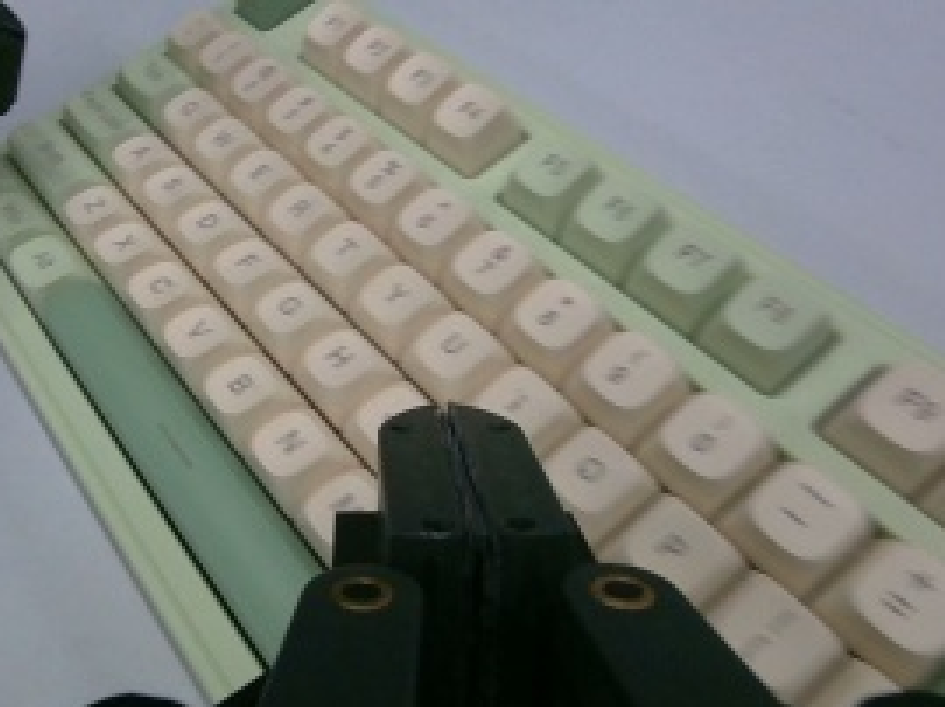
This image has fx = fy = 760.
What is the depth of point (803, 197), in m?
0.20
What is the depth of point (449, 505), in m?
0.08
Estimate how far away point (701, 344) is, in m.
0.15
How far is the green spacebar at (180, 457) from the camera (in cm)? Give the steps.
Actual size ≈ 1.7 cm
Opposite edges: (145, 482), (216, 432)
Size in pixels = sqrt((216 - 145)^2 + (482 - 432)^2) = 87 px
Distance = focal length * actual size / size in pixels = 760 * 1.7 / 87 = 14.9 cm
